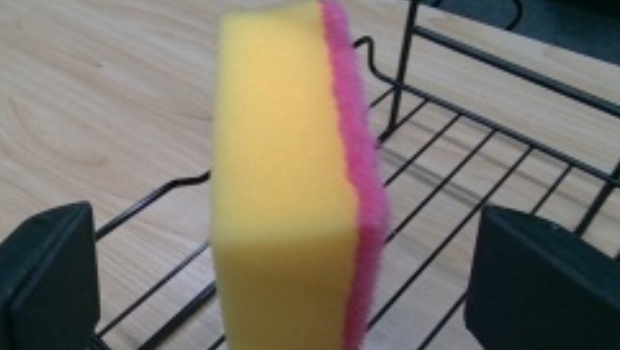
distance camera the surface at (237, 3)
Around 0.416m.
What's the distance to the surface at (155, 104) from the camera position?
Close to 0.338m.
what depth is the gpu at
I can't spot any gpu.
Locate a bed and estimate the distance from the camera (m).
I can't find the bed in this picture.
